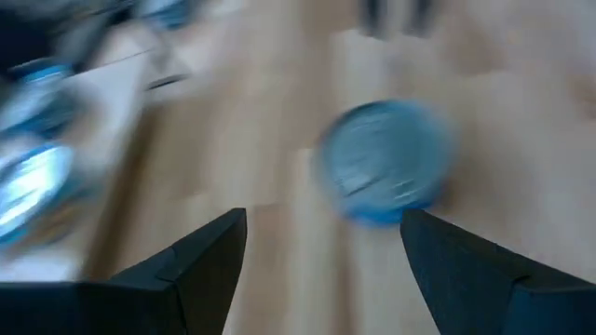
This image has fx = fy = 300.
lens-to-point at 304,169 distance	25.5 cm
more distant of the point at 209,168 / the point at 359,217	the point at 209,168
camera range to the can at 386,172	19.0 cm
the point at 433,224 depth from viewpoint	8.9 cm
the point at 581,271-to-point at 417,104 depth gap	8.7 cm
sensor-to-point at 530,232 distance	17.8 cm
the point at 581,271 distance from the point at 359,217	12.2 cm
